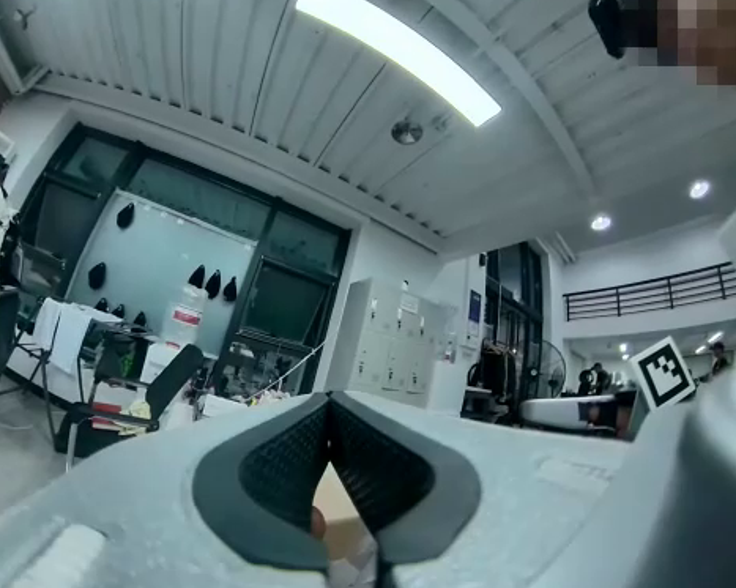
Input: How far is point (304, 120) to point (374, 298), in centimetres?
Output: 169.2cm
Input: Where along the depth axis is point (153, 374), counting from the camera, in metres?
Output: 1.185m
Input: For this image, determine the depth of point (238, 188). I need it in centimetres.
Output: 219.9cm
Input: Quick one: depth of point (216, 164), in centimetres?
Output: 191.7cm
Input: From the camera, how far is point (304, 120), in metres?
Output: 1.720m
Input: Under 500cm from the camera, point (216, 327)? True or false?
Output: True
